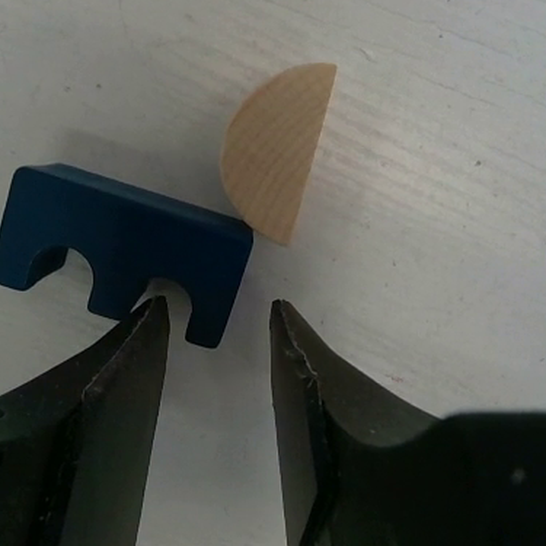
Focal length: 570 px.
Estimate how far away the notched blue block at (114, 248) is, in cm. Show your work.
True span ≈ 6.0 cm
Edge pixels: (3, 215), (237, 286)
Span in pixels = sqrt((237 - 3)^2 + (286 - 215)^2) = 245 px
Distance from the camera = focal length * true span / span in pixels = 570 * 6.0 / 245 = 14.0 cm
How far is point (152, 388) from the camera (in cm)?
12.8
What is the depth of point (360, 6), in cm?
15.6
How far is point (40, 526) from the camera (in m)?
0.06
